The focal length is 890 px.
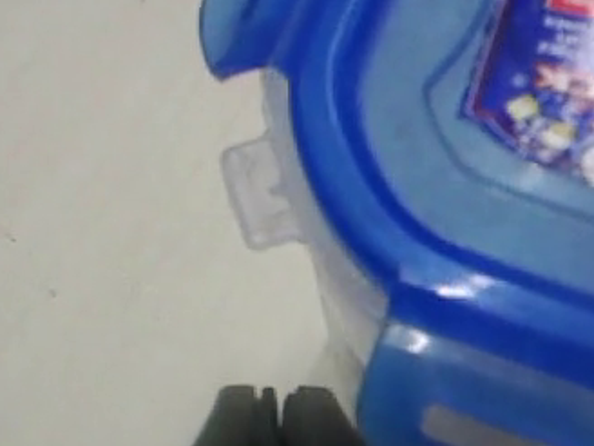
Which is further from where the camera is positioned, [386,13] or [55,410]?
[55,410]

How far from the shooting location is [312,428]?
0.106 metres

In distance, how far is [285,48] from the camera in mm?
113

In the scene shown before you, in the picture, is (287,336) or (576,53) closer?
(576,53)

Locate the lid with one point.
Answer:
[584,135]

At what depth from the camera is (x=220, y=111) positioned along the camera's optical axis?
305mm

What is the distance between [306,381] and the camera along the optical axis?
26.8 cm

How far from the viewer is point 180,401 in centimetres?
26.9

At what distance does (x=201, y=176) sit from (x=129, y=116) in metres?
0.035

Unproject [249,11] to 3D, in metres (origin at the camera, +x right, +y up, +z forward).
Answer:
(-0.006, 0.028, 0.121)

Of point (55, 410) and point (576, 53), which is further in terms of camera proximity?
point (55, 410)

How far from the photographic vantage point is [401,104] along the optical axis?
4.21 inches

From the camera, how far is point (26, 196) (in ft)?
0.982

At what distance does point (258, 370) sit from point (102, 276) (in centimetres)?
6.0

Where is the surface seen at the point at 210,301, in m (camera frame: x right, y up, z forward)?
(-0.027, -0.025, 0.280)

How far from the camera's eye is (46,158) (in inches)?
11.97

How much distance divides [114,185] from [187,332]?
0.058 meters

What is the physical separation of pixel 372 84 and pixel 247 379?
0.176 m
